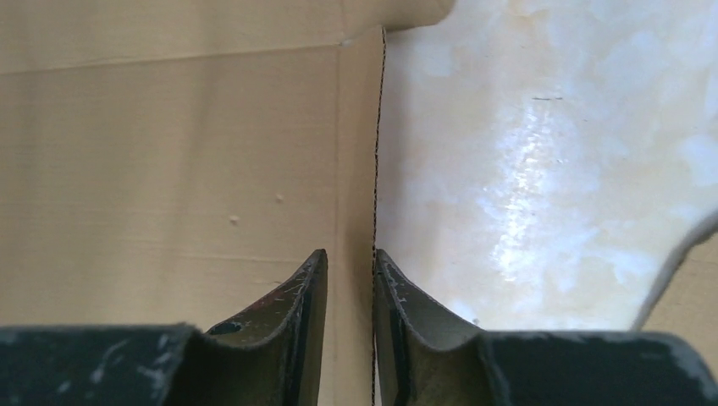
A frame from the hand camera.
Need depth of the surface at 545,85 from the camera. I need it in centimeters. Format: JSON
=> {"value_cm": 16.4}
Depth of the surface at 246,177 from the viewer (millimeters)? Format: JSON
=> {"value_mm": 196}
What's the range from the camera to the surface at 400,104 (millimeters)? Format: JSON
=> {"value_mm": 180}
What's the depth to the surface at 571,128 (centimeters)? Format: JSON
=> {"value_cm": 16.8}
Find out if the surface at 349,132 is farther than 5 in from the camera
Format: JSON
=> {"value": true}
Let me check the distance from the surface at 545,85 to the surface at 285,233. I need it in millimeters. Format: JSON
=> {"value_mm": 145}
